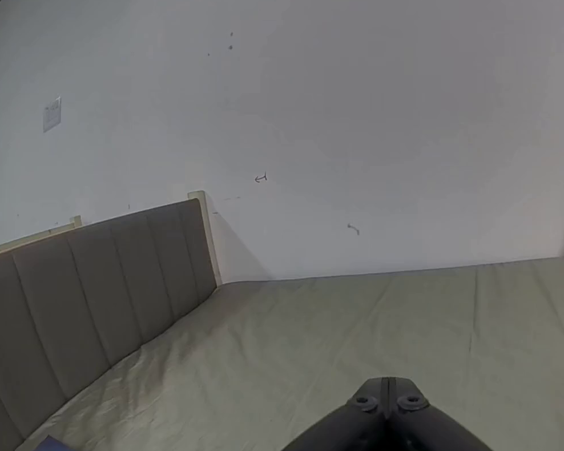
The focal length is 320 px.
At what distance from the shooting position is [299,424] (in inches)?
18.09

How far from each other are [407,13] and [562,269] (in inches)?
41.80

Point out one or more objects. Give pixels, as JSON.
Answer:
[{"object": "grey headboard", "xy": [64, 306]}]

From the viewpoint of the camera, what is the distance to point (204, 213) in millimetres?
1337

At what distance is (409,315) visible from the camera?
2.441 ft

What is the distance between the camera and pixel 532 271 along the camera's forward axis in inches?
31.98

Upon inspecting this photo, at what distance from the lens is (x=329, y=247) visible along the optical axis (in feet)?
3.939

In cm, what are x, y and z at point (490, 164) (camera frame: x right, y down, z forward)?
(70.6, -22.5, 94.1)

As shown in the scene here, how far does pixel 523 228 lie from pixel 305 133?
0.878m

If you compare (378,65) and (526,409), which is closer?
(526,409)

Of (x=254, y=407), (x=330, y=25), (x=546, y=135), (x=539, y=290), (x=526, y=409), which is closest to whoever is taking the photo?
(x=526, y=409)

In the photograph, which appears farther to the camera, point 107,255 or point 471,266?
point 471,266

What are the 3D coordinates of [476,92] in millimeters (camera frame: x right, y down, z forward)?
(636, -481, 912)

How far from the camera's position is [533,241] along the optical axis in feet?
3.032

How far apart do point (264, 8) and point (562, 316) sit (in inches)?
56.66

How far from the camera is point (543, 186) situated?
2.883 feet

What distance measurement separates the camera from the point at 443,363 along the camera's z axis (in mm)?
521

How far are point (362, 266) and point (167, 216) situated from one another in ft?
2.365
